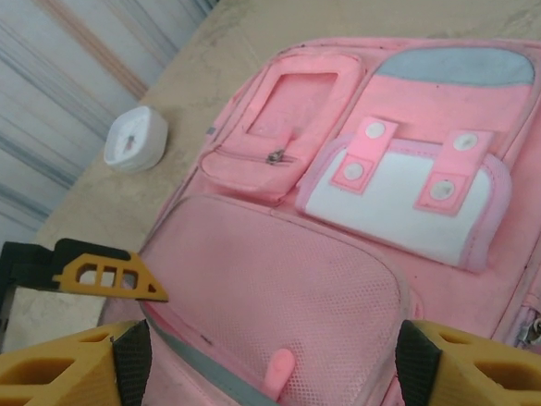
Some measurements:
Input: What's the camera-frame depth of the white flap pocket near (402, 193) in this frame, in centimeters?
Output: 21.6 cm
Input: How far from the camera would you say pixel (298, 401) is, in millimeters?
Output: 172 mm
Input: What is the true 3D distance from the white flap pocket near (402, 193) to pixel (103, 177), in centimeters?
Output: 51.9 cm
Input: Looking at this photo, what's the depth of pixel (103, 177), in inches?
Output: 23.4 in
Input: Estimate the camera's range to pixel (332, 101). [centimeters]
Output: 30.9 cm
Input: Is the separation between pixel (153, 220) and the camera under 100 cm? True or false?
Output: True
